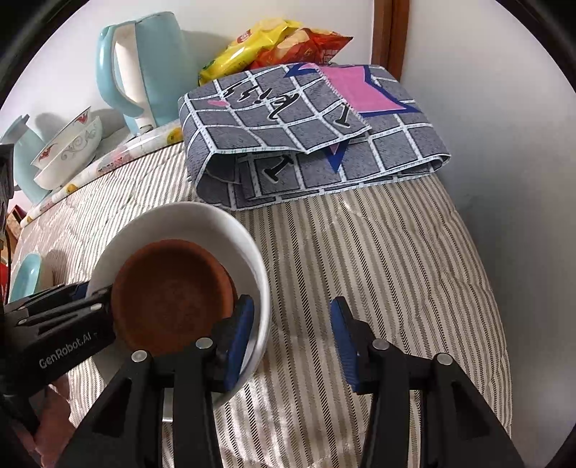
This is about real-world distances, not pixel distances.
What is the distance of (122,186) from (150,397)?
0.943ft

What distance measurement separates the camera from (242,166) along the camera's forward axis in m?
0.188

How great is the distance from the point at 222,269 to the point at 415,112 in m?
0.241

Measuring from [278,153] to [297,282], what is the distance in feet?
0.394

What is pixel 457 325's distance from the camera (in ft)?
0.427

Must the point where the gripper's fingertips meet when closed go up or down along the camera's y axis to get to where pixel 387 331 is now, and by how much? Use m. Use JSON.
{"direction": "down", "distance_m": 0.023}

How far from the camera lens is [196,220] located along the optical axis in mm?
124

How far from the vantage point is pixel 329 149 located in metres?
0.197

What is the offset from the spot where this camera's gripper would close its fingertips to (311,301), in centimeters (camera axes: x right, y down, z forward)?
(1.2, 0.2, 2.0)

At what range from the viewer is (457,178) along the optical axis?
28.6cm

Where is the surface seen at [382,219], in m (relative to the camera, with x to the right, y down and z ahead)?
(0.078, -0.023, 0.181)

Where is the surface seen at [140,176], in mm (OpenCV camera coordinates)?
(-200, -91, 232)

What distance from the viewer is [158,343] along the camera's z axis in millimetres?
99

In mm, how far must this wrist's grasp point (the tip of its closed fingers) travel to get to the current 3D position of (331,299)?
32

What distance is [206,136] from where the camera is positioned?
0.142 metres

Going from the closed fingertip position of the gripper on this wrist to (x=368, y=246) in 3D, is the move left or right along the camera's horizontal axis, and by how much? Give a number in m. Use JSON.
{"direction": "right", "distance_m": 0.058}

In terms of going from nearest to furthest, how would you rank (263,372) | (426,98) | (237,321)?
(237,321), (263,372), (426,98)

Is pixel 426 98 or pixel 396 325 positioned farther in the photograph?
pixel 426 98

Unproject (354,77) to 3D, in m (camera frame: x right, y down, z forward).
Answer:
(0.071, -0.195, 0.195)

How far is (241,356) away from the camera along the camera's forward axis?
0.078m

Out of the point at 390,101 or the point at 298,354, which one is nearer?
the point at 298,354

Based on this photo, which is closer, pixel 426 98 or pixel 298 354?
pixel 298 354

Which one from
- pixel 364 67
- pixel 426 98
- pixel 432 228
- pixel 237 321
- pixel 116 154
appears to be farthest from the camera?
pixel 426 98

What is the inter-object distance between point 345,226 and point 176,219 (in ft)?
0.416

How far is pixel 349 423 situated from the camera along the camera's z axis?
0.106 m

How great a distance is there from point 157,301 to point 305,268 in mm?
104

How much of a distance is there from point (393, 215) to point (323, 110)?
12.6 centimetres
